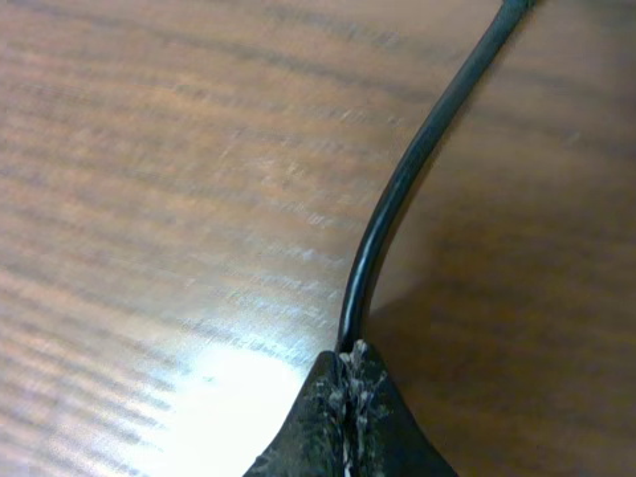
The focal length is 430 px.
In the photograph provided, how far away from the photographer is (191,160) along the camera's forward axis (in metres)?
0.11

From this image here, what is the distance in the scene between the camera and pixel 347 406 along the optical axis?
76 millimetres

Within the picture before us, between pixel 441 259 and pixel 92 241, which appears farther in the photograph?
pixel 92 241

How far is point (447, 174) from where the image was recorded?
3.71 inches

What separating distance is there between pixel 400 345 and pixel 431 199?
34mm

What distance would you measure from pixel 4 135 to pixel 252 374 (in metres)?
0.10

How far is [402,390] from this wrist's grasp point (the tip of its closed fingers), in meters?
0.01

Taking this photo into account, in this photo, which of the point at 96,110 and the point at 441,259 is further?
the point at 96,110

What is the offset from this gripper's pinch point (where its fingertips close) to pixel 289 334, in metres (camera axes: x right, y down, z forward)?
(-0.012, -0.011, 0.009)

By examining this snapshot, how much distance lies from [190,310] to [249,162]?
0.04 m

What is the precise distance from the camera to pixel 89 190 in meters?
0.12

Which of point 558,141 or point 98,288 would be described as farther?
point 98,288

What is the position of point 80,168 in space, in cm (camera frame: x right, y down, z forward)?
(-6.3, -1.8, 11.7)

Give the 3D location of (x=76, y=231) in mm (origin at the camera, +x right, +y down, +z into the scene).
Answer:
(-64, -2, 117)

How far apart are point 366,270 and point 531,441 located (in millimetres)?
52

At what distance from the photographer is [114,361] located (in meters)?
0.12

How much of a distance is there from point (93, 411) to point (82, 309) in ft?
0.09

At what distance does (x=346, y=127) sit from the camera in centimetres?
10.0

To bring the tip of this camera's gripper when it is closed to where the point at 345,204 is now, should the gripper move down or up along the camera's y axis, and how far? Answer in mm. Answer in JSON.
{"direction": "up", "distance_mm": 42}

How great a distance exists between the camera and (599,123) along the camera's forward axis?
0.284 ft

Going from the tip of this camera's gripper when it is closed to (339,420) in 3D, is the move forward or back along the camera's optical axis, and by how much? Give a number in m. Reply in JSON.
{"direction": "back", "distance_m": 0.025}

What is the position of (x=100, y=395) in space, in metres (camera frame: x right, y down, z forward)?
(-0.057, 0.041, 0.116)

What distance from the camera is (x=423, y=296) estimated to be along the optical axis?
0.10m

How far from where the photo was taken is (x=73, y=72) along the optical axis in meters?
0.12

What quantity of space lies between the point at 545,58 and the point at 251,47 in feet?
0.22
